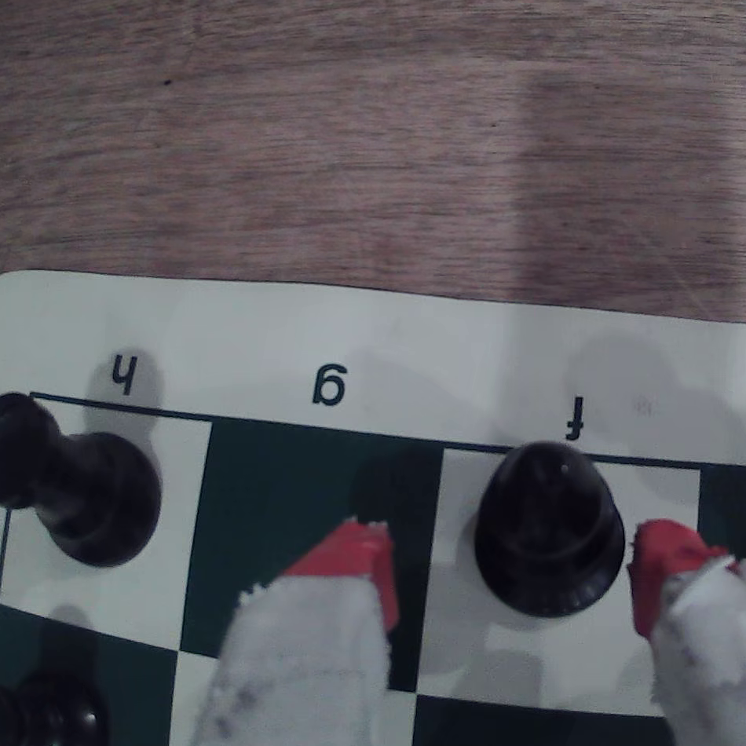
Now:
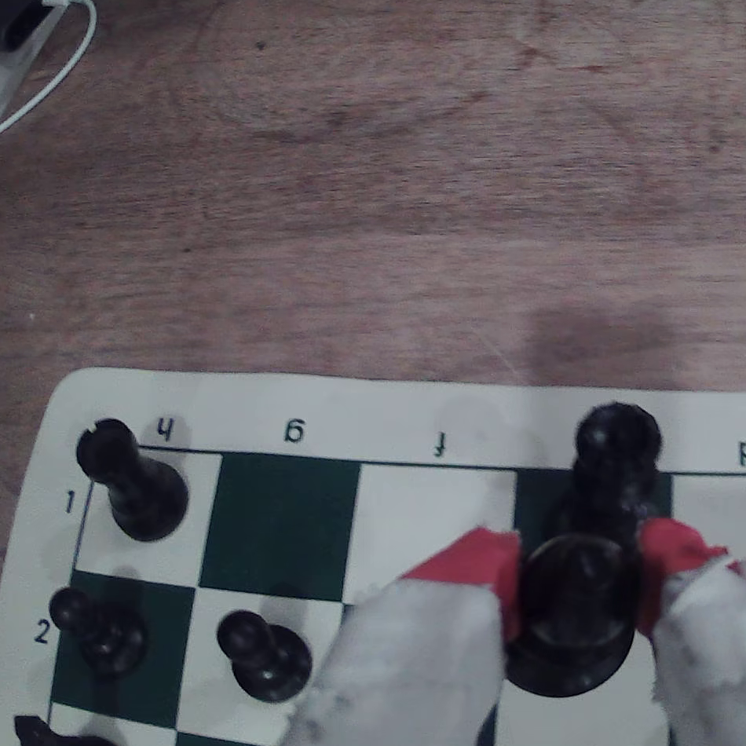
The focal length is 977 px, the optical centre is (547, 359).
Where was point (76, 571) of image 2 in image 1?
[0, 606]
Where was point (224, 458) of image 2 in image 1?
[216, 428]
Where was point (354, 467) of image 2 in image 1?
[431, 453]
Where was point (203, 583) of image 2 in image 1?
[187, 643]
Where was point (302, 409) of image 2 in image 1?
[343, 346]
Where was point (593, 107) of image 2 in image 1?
out of view
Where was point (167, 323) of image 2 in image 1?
[132, 199]
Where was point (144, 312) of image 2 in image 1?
[99, 182]
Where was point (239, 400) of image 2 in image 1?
[239, 327]
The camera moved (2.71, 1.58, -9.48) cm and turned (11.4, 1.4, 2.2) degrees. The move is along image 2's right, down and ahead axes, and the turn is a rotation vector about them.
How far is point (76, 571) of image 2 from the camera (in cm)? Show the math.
Same point in image 1: (0, 606)
Lens distortion: too large to triangulate
Estimated depth ≈ 21.6 cm
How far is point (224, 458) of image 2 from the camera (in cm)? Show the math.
Same point in image 1: (216, 428)
Lens distortion: too large to triangulate
Estimated depth ≈ 23.3 cm
